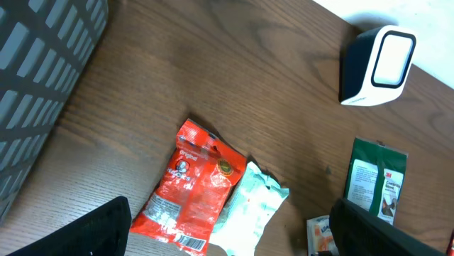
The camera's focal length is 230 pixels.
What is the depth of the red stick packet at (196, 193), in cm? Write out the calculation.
Physical size ≈ 9.0 cm
Edge pixels: (163, 177), (222, 206)
Size in the image = √((222 − 163)² + (206 − 177)²) = 66 px
Distance from the camera = focal length × physical size / size in the image = 230 × 9.0 / 66 = 31.4 cm
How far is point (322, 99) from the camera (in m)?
0.411
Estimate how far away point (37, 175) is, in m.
0.280
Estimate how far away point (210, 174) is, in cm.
31.0
